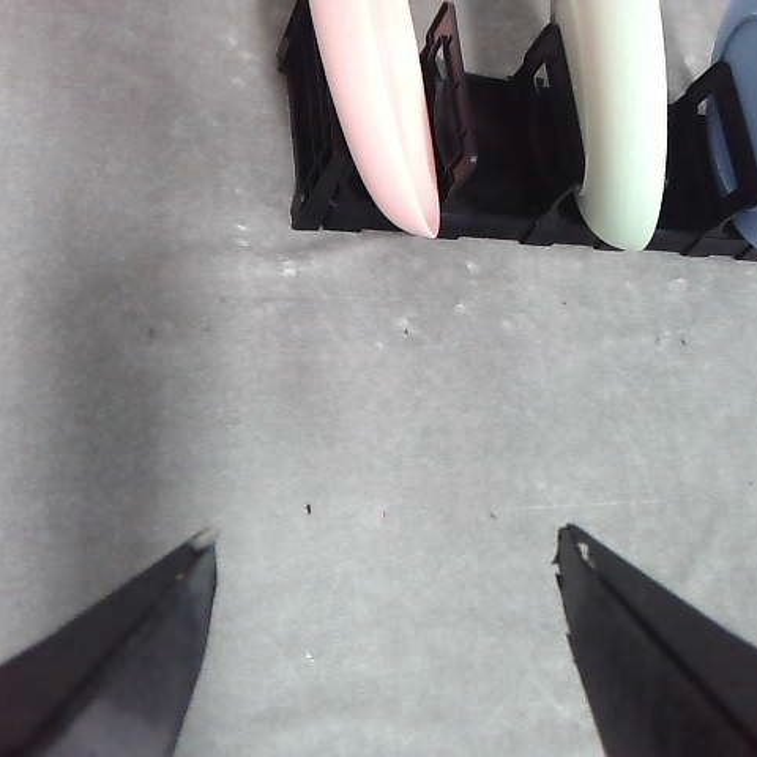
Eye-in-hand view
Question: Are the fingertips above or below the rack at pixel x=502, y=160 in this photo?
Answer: below

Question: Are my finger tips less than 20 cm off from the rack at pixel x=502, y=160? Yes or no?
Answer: no

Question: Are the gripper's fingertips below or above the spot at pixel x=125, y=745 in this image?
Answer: above

